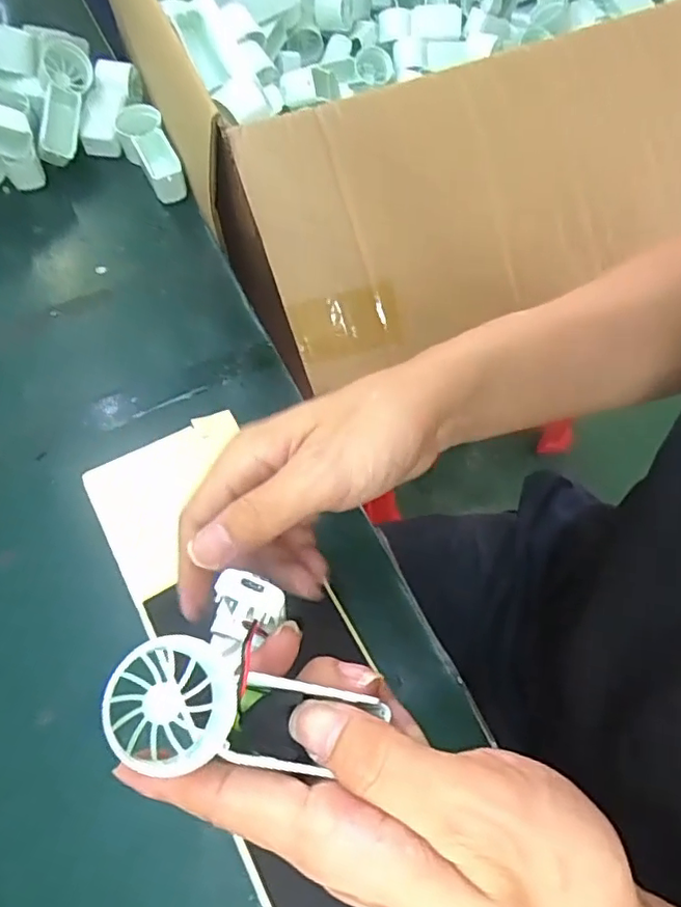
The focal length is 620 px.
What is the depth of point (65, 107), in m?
0.526
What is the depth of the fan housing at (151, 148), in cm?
53.2
